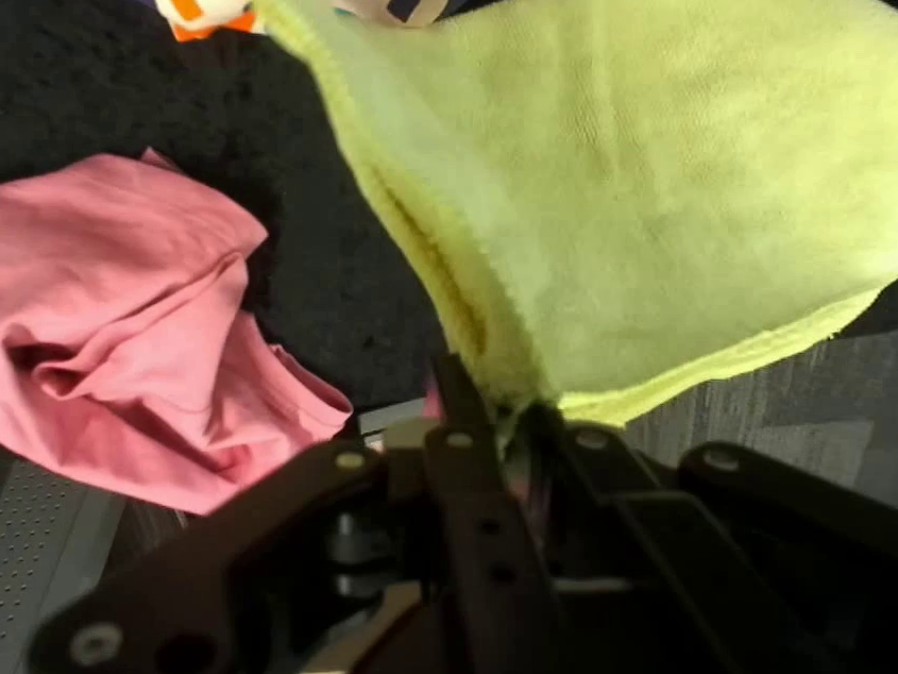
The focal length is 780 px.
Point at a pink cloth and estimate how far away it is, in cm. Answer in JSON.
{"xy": [51, 289], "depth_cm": 31.8}
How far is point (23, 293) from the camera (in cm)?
31.9
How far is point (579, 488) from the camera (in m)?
0.115
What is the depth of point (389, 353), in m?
0.429
